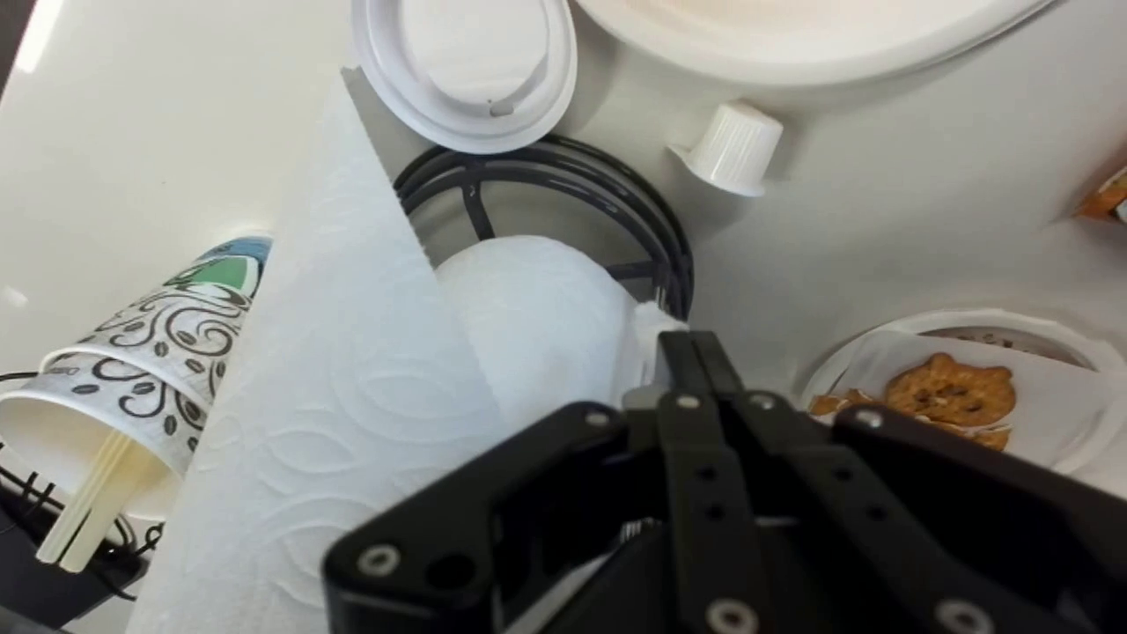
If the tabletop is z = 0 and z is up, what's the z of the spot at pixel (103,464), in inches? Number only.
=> 4.9
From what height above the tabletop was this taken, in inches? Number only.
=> 10.6
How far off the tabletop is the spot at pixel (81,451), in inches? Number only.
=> 4.9
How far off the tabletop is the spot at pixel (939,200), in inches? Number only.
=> 0.0
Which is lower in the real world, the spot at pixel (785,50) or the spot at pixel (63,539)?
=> spot at pixel (785,50)
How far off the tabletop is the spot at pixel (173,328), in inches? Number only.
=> 3.5
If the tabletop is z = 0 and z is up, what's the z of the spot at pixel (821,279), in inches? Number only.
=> 0.0
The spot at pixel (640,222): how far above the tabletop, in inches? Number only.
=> 0.7
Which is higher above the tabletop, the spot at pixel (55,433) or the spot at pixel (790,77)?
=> spot at pixel (55,433)
